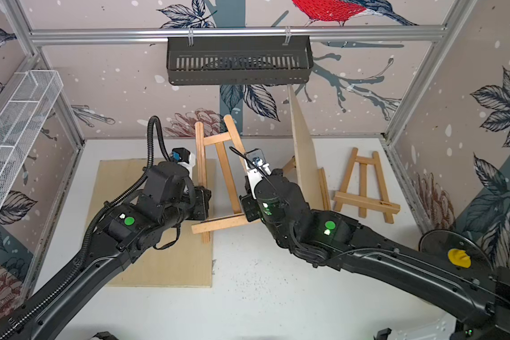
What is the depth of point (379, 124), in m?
1.218
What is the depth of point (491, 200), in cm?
77.7
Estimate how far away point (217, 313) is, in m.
0.832
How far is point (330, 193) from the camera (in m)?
1.018
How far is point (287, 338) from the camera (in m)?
0.799
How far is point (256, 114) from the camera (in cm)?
120.3
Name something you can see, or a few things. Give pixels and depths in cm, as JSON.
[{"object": "black hanging basket", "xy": [196, 60], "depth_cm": 107.8}, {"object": "horizontal aluminium rail", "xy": [287, 37], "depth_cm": 91.7}]
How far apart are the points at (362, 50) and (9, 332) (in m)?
1.085
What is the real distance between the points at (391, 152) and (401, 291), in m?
0.876
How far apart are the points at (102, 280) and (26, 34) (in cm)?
79.3
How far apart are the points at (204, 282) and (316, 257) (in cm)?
45.5
